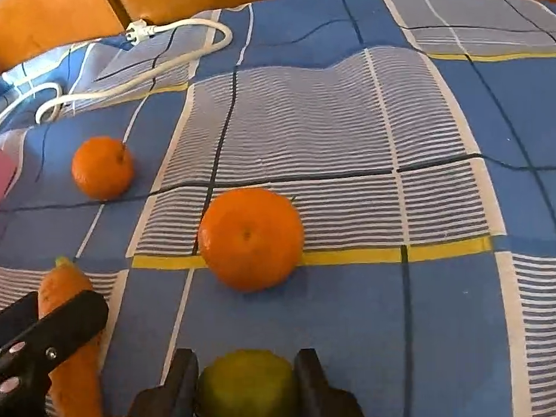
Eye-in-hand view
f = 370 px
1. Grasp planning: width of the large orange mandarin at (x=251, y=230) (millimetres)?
39 millimetres
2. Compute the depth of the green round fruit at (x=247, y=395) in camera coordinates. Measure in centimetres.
9.8 centimetres
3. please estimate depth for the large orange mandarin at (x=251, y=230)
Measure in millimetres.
127 millimetres
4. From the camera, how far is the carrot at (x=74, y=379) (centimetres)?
13.4 centimetres
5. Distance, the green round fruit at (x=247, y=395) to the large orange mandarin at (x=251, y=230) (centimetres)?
5.6 centimetres
